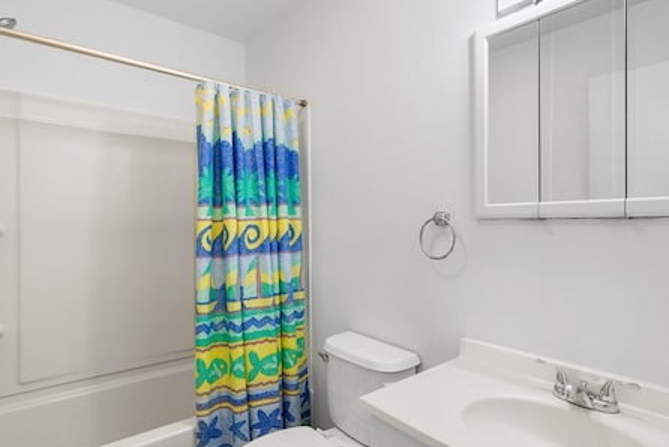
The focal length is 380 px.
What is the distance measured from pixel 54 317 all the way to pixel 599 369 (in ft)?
7.37

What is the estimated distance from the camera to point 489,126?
3.93 ft

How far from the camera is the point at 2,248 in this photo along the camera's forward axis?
70.4 inches

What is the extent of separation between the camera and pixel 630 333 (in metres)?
0.93

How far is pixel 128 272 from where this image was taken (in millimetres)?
2124

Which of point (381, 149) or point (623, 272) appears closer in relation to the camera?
point (623, 272)

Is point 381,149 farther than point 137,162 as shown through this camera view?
No

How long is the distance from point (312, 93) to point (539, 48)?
1107mm

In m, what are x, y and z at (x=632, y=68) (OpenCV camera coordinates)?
(0.74, -0.38, 0.92)

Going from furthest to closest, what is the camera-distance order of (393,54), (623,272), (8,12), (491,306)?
(8,12) → (393,54) → (491,306) → (623,272)

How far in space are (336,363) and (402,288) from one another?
1.33ft

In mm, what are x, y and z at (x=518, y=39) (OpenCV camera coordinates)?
(555, -553, 1132)

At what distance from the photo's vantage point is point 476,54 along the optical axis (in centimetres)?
121

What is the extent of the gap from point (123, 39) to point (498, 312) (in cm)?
228

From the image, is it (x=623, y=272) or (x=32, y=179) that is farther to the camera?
(x=32, y=179)

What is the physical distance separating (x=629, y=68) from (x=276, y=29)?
1.82m

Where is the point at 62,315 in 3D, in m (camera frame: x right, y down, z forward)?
(-1.32, 0.45, 1.93)

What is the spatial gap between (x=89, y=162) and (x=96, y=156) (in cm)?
5

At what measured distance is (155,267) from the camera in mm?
2202

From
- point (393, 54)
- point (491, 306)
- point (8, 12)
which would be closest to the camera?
point (491, 306)

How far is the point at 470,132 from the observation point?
126 centimetres

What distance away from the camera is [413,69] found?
144 cm

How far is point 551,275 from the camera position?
1.07 metres
